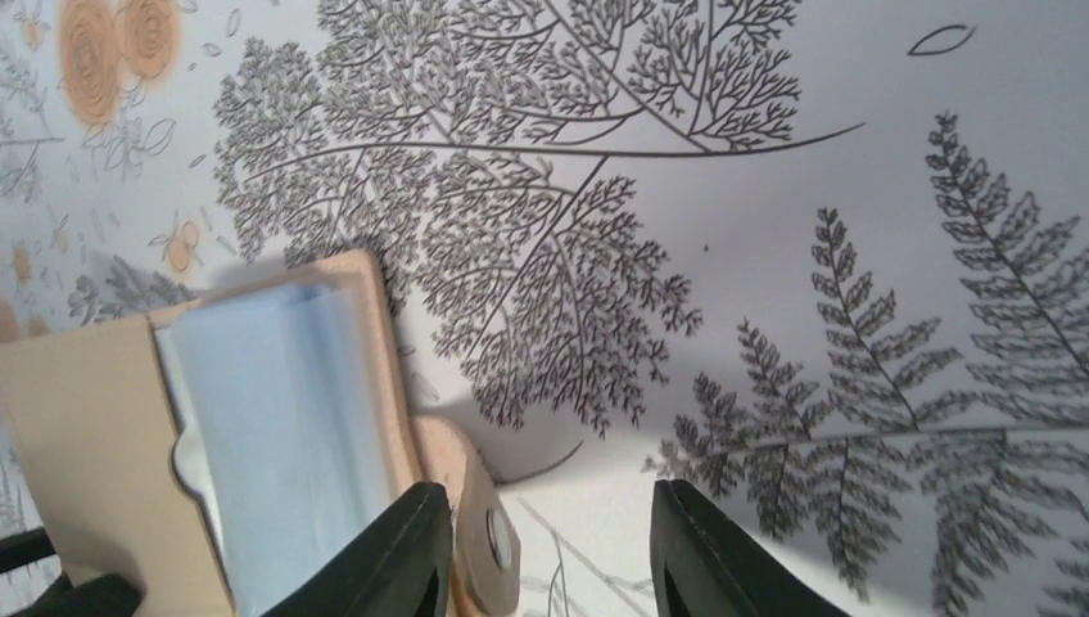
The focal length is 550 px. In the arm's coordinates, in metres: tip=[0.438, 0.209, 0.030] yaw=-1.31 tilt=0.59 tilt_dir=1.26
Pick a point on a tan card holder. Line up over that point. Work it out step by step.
Tan card holder: at (85, 401)
Going straight down, the gripper lands at: (599, 474)
Gap right in the picture ≈ -0.166 m
Gap up in the picture ≈ -0.003 m
Picture right, in the arm's axes = (cos(yaw), sin(yaw)) = (cos(-1.31), sin(-1.31)) = (0.258, -0.966)
Picture up, in the arm's axes = (-sin(yaw), cos(yaw)) = (0.966, 0.258)
Move = gap right · picture right + gap up · picture up = -0.166 · (0.258, -0.966) + (-0.003) · (0.966, 0.258) = (-0.046, 0.160) m
Goal = tip + move = (0.438, 0.209) + (-0.046, 0.160) = (0.392, 0.369) m
Distance to move = √((-0.046)² + 0.160²) = 0.166 m
Lined up already (within 0.02 m)? 0.166 ≥ 0.02, so no
